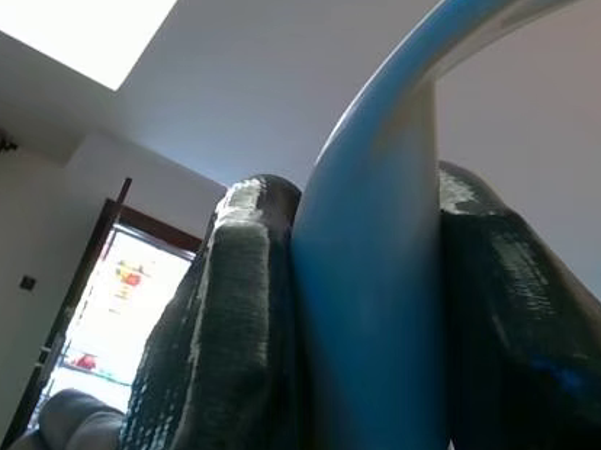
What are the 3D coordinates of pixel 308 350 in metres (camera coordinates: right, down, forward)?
(0.001, 0.015, 0.070)

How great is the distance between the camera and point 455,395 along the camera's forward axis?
0.070 meters

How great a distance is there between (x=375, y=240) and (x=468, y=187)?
17 millimetres

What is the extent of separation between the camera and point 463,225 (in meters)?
0.070

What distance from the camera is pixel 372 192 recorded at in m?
0.068

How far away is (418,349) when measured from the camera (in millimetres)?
71

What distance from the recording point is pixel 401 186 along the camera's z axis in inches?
2.70

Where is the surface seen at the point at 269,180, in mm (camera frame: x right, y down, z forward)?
(-5, -7, 86)

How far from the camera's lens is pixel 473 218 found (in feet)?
0.229

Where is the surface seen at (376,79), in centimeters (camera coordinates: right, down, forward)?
(0.9, -1.7, 6.9)

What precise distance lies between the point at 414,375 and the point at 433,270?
0.042 feet

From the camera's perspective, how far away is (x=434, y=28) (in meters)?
0.064

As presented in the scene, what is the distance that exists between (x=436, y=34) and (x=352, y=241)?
2.5 centimetres

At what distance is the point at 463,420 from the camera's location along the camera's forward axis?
0.066 meters

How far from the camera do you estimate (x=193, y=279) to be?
63mm

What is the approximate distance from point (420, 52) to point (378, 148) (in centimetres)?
1.1
